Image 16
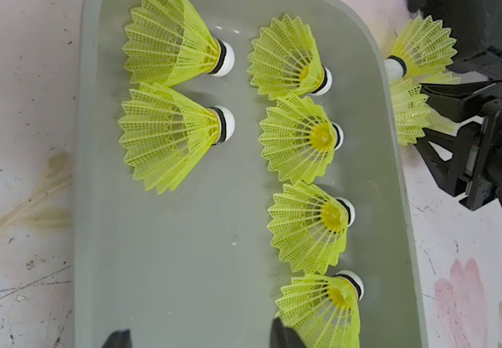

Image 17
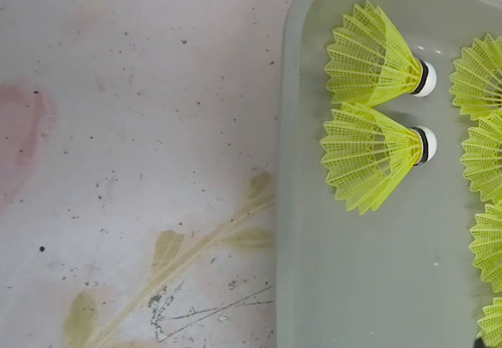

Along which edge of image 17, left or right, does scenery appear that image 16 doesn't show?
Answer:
Left.
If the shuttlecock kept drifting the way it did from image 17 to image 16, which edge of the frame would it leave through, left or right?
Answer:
Left.
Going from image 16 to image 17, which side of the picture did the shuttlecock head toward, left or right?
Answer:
Right.
